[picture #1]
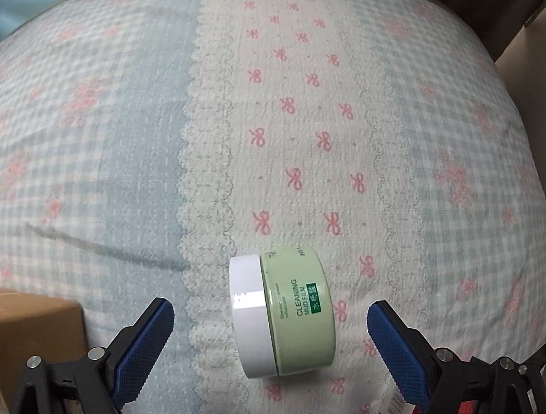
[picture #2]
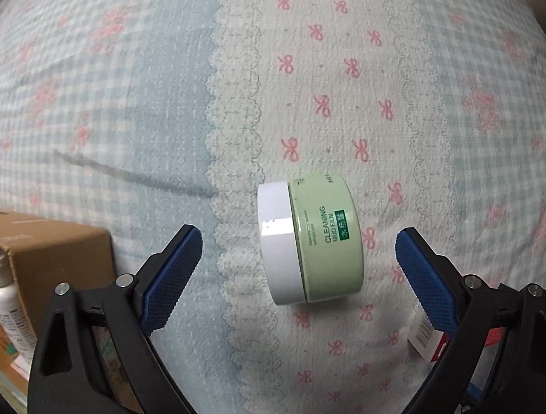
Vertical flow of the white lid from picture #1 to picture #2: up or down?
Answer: Up.
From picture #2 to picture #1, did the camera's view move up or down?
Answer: Up.
